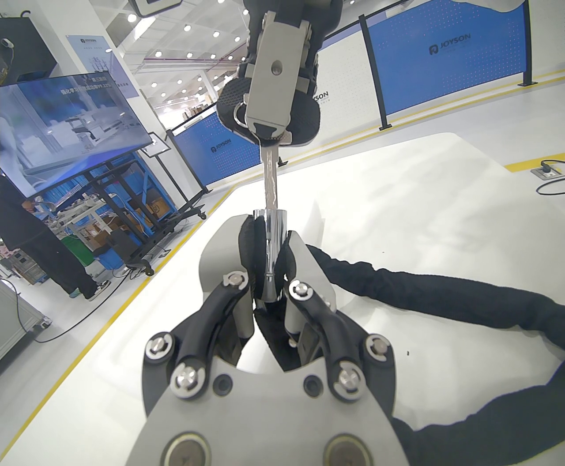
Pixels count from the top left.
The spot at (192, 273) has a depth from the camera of 30.8 cm.
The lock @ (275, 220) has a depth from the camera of 11.5 cm.
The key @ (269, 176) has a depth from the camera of 11.5 cm.
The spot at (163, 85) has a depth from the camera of 436.7 cm.
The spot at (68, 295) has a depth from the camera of 254.6 cm.
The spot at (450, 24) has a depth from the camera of 175.4 cm.
